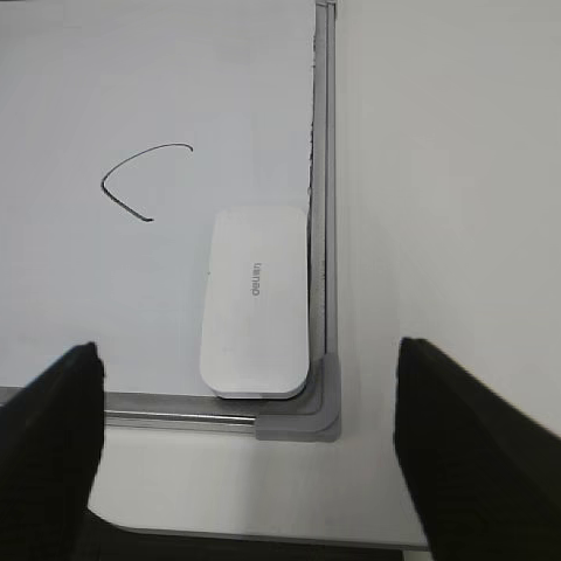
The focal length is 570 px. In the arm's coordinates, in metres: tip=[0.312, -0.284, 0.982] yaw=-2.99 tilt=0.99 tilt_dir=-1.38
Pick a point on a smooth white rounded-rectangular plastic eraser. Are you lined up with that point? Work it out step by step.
Smooth white rounded-rectangular plastic eraser: pixel (254, 333)
Going straight down, the gripper lands at: (264, 524)
Offset right in the image ≈ -0.003 m
Offset up in the image ≈ 0.095 m
Image right, in the arm's axes = (cos(yaw), sin(yaw)) = (cos(-2.99), sin(-2.99)) = (-0.989, -0.151)
Image up, in the arm's axes = (-sin(yaw), cos(yaw)) = (0.151, -0.989)
Move = offset right × image right + offset up × image up = -0.003 × (-0.989, -0.151) + 0.095 × (0.151, -0.989) = (0.017, -0.094) m
New position = tip + move = (0.312, -0.284) + (0.017, -0.094) = (0.329, -0.378) m
Length of the move = √(0.017² + (-0.094)²) = 0.096 m
Lined up (within 0.02 m)? 0.096 ≥ 0.02, so no
